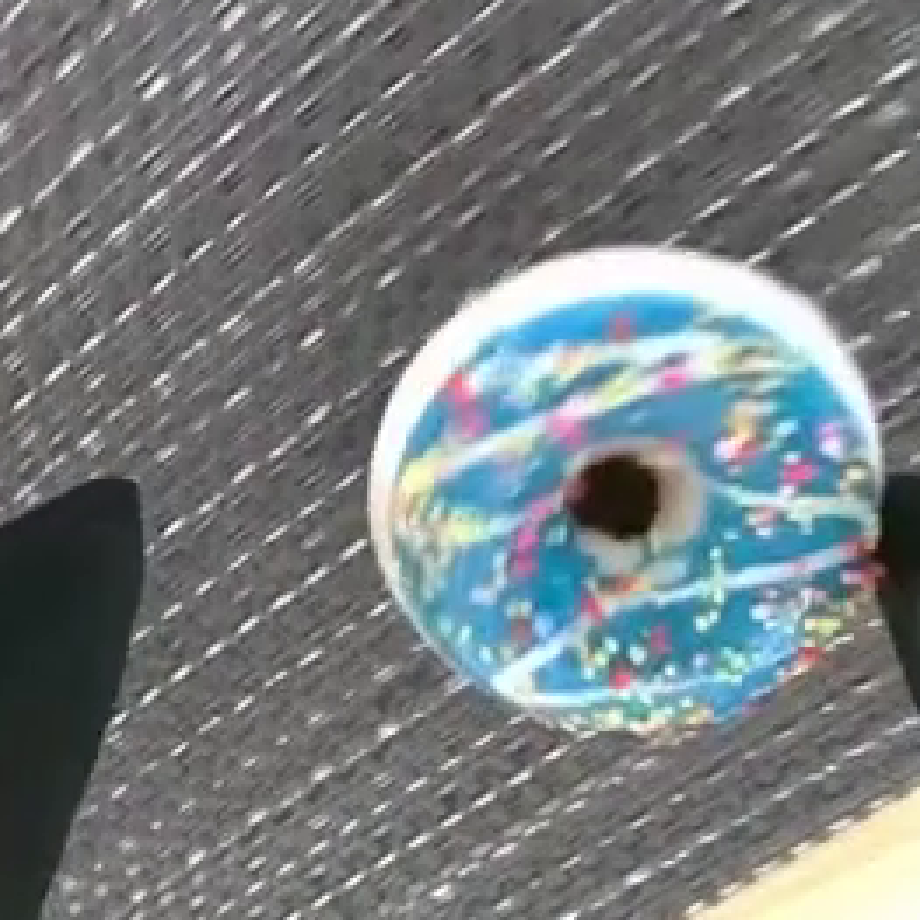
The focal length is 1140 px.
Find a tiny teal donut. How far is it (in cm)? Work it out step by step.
Pixel: (627, 442)
Edges: (372, 491), (876, 491)
Apparent size = 876 - 372 = 504 px
Actual size: about 4.6 cm
Distance = focal length * actual size / apparent size = 1140 * 4.6 / 504 = 10.4 cm
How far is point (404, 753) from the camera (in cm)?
13.5
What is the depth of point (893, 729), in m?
0.131
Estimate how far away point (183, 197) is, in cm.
11.4
